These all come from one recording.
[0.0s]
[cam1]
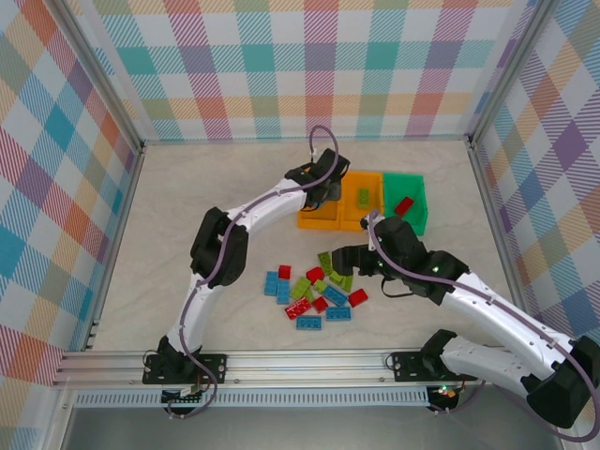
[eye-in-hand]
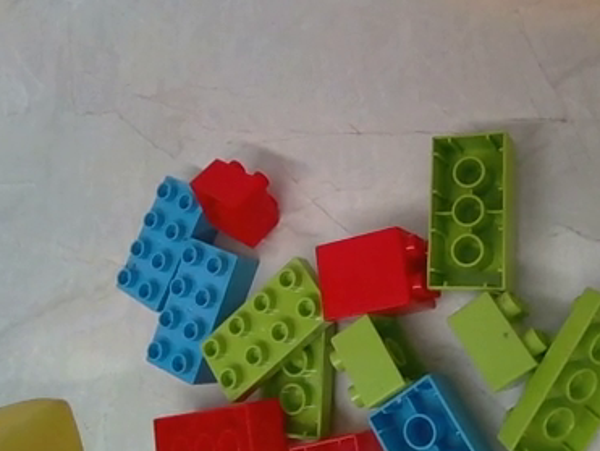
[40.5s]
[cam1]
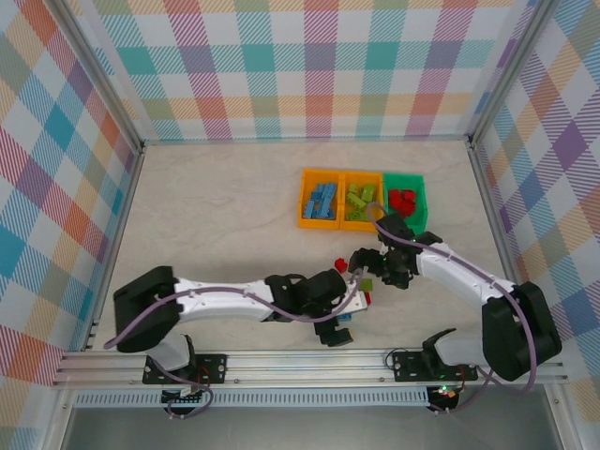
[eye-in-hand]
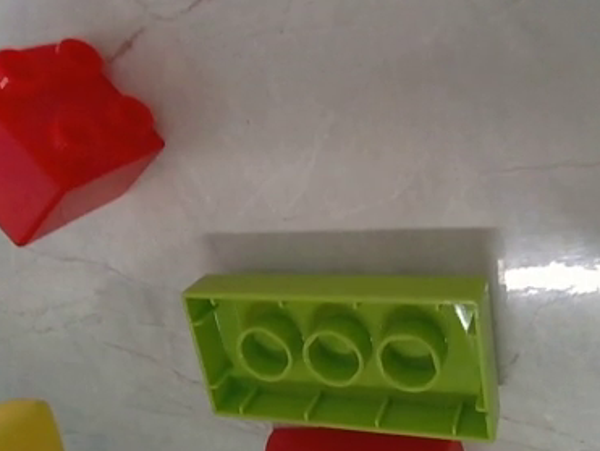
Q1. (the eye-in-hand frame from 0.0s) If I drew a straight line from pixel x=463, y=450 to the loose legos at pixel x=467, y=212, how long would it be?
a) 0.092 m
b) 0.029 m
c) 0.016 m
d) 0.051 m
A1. a

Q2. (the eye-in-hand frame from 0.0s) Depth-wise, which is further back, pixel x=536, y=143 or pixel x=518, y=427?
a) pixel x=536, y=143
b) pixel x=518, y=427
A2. a

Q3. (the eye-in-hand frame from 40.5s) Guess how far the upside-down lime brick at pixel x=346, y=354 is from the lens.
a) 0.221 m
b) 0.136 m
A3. b

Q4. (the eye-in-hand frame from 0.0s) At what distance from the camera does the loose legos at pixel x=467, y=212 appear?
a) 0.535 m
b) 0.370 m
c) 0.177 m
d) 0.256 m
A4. d

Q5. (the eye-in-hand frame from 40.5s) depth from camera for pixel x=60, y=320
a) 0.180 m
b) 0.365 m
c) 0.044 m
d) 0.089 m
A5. a

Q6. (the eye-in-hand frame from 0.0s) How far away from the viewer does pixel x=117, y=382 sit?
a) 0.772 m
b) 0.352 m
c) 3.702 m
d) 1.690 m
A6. b

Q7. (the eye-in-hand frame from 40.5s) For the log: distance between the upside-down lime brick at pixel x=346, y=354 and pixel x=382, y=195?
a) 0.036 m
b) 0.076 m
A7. a

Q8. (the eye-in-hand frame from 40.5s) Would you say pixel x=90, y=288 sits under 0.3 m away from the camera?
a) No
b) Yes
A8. b

